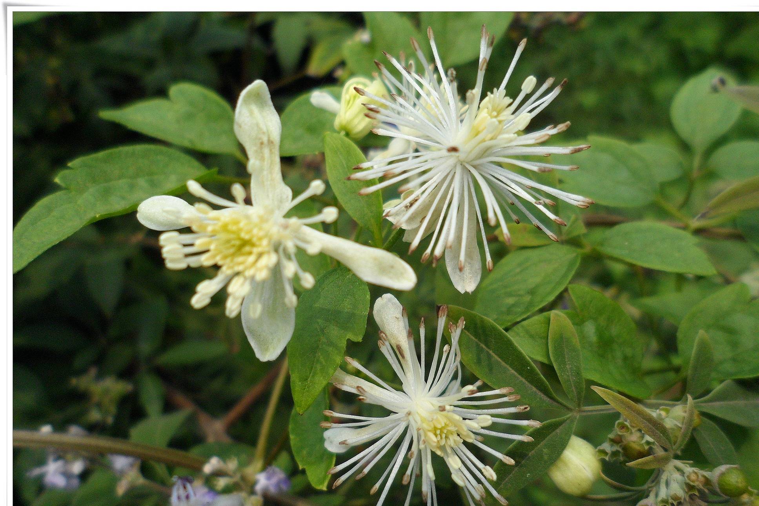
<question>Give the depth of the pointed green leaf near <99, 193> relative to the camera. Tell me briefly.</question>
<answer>The depth is 8.1 centimeters.</answer>
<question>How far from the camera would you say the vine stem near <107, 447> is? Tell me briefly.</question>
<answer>The camera is 8.9 centimeters from the vine stem near <107, 447>.</answer>
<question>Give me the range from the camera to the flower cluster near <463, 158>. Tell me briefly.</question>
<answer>It's 7.7 centimeters away.</answer>
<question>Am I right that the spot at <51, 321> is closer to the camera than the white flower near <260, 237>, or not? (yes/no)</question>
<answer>no</answer>
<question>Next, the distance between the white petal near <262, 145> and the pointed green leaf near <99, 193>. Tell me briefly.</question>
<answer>I get 2.0 centimeters.</answer>
